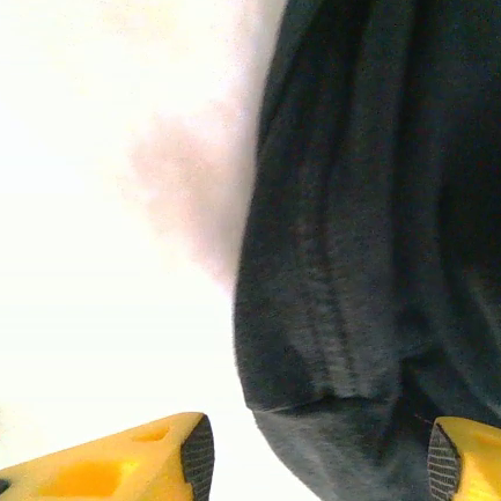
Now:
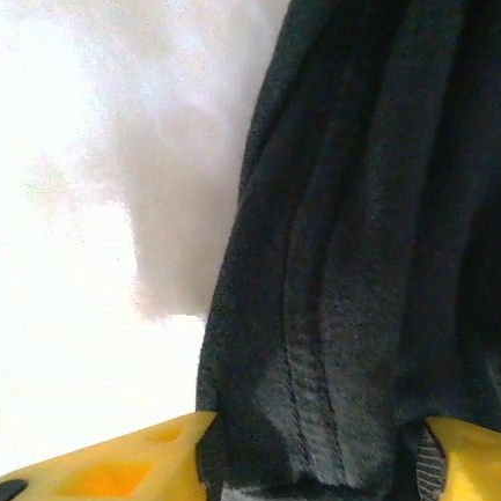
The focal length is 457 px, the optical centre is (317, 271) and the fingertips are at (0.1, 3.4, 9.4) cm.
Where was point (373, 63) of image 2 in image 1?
[348, 47]
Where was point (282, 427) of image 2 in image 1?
[304, 349]
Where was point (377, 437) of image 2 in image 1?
[384, 342]
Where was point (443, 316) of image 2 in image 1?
[428, 240]
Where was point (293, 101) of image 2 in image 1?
[292, 83]
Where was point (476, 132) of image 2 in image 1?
[432, 88]
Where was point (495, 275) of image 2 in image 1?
[465, 203]
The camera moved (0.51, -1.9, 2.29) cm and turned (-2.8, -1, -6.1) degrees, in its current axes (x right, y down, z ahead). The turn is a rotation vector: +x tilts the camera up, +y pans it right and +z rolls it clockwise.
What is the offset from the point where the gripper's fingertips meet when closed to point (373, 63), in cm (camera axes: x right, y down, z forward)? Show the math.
Same point in image 1: (348, 47)
Lens distortion: small
Corrected for the turn = (348, 47) rotated by (2.8, 1, 6.1) degrees = (382, 23)
Parallax in y = 23 − 63 = -40 px
Pixels from centre = 23 − 271 = -248 px
Depth = (focal length × move down − pixels from centre × move ahead) ÷ parallax = (457 × (-1.9) − (-248) × 2.29) ÷ (-40) = (-868.3 − (-567.92)) ÷ (-40) = -300.38 ÷ (-40) = 7.5 cm
Right of the camera = (x − centre x) × depth ÷ focal length = (373 − 317) × 7.5 ÷ 457 = 0.9 cm
Down from the camera = (y − centre y) × depth ÷ focal length = (63 − 271) × 7.5 ÷ 457 = -3.4 cm
From the fingertips = (right, down, depth) − fingertips = (0.9, -3.4, 7.5) − (0.1, 3.4, 9.4) = (0.8, -6.8, -1.9) cm
Between the fingers? no
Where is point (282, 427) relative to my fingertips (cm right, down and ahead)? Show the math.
Same point in image 1: (304, 349)
Lens distortion: small
Corrected for the turn = (304, 349) rotated by (2.8, 1, 6.1) degrees = (305, 325)
Parallax in y = 325 − 427 = -102 px
Pixels from centre = 325 − 271 = 54 px
Depth = (focal length × move down − pixels from centre × move ahead) ÷ parallax = (457 × (-1.9) − 54 × 2.29) ÷ (-102) = (-868.3 − 123.66) ÷ (-102) = -991.96 ÷ (-102) = 9.7 cm
Right of the camera = (x − centre x) × depth ÷ focal length = (282 − 317) × 9.7 ÷ 457 = -0.7 cm
Down from the camera = (y − centre y) × depth ÷ focal length = (427 − 271) × 9.7 ÷ 457 = 3.3 cm
From the fingertips = (right, down, depth) − fingertips = (-0.7, 3.3, 9.7) − (0.1, 3.4, 9.4) = (-0.8, -0.1, 0.3) cm
Between the fingers? yes
